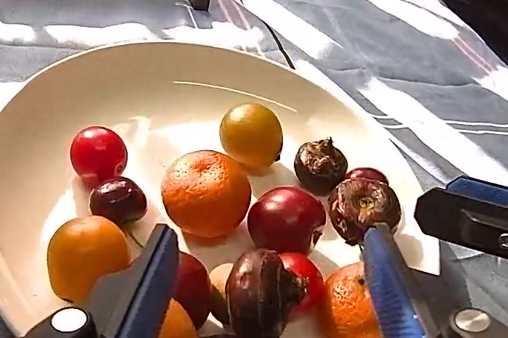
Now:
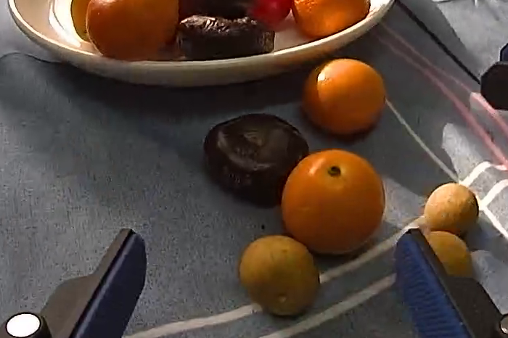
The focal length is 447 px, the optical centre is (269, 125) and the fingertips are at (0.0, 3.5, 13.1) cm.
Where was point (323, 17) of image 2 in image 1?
[356, 337]
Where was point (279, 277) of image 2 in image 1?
out of view
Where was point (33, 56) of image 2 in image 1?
out of view
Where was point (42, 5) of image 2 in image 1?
[14, 187]
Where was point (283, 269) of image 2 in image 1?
out of view
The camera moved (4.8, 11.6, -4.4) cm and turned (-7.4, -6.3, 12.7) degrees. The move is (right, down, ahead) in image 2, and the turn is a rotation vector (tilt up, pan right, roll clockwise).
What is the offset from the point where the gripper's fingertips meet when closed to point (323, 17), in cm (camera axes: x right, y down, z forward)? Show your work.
Match in image 1: (356, 337)
Lens distortion: too large to triangulate
Depth: about 23.1 cm
Right of the camera: about 2.9 cm
Down from the camera: about -5.7 cm
From the fingertips = (right, down, depth) - fingertips = (2.9, -5.7, 23.1) - (0.0, 3.5, 13.1) = (2.9, -9.2, 10.0) cm
Between the fingers? no
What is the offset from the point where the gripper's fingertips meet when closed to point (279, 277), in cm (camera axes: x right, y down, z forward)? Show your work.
Match in image 1: out of view, so can't triangulate
Depth: about 13.6 cm
Right of the camera: about 0.3 cm
Down from the camera: about 4.8 cm
From the fingertips = (right, down, depth) - fingertips = (0.3, 4.8, 13.6) - (0.0, 3.5, 13.1) = (0.3, 1.3, 0.5) cm
Between the fingers? maybe
